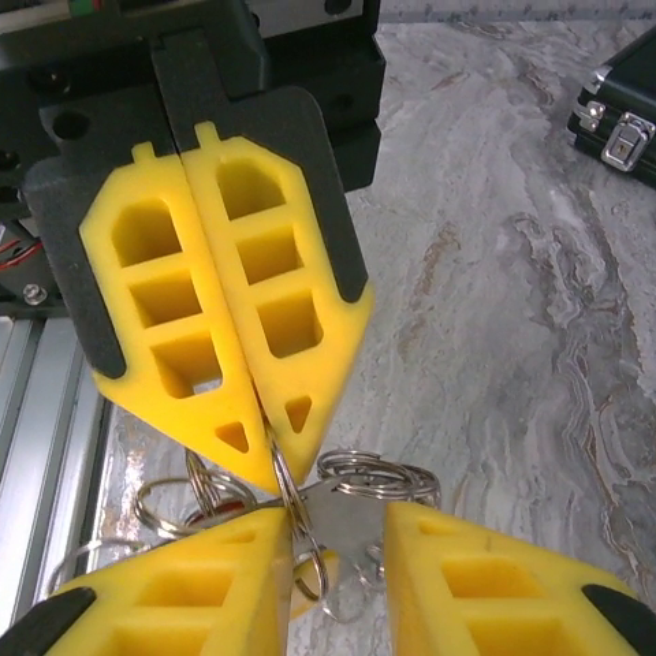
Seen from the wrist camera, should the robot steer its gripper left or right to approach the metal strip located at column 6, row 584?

left

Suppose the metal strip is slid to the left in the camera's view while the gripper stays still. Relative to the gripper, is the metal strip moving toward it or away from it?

away from it

